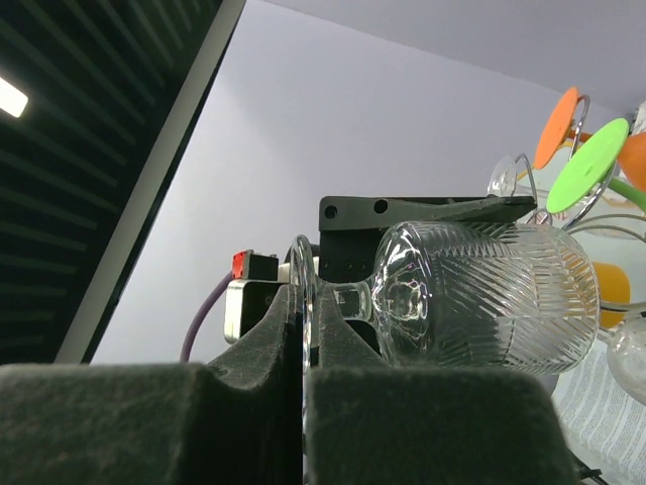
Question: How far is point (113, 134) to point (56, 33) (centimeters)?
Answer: 70.2 centimeters

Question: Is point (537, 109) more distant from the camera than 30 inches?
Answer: yes

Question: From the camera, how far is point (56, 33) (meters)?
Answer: 2.161 meters

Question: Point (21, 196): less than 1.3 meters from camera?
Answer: no

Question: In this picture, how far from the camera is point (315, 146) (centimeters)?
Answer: 90.5 centimeters

